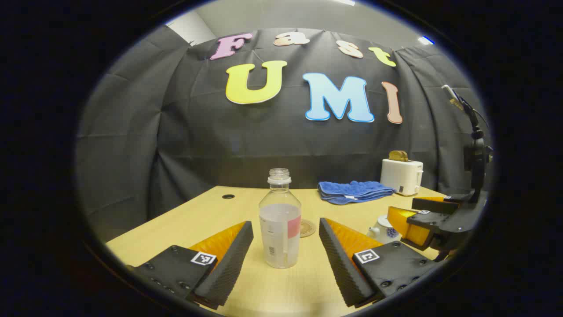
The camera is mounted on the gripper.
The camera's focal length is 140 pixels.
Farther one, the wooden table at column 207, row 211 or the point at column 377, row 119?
point at column 377, row 119
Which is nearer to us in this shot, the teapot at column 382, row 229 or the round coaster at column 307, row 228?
teapot
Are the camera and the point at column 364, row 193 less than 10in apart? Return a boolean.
False
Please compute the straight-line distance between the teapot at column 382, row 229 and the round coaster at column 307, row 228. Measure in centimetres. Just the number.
20.1
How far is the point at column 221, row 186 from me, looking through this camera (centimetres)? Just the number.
74.5
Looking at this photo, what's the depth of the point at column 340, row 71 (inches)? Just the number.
24.8
